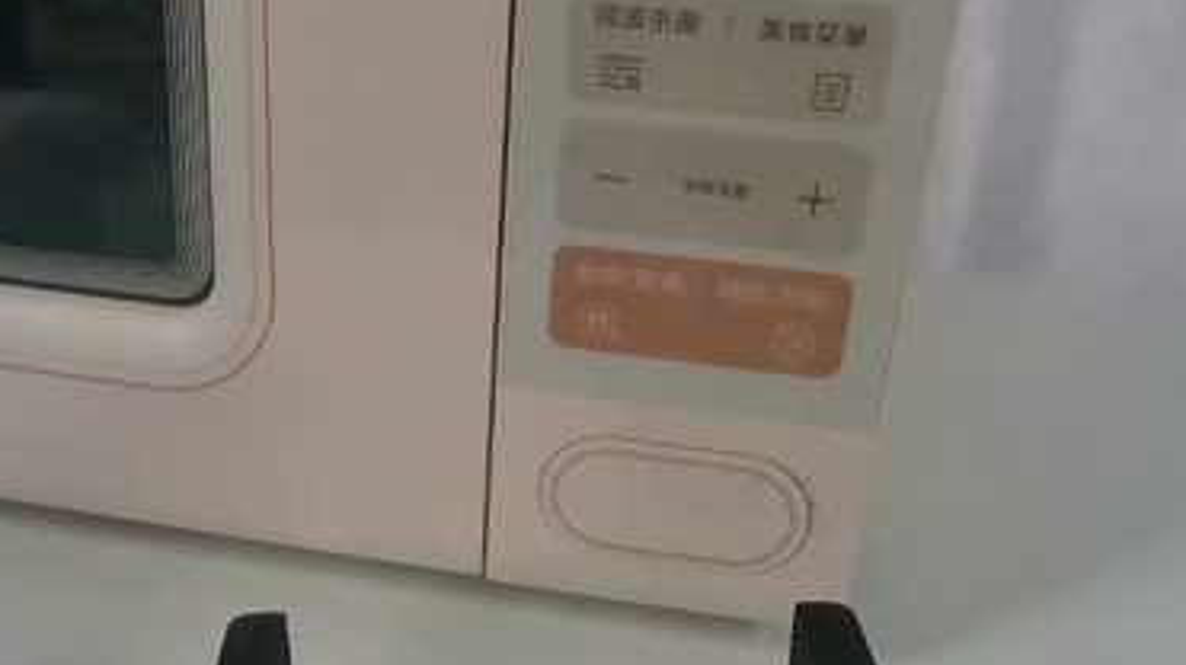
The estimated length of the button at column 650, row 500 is 5.7cm.
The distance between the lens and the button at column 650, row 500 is 26.8cm.
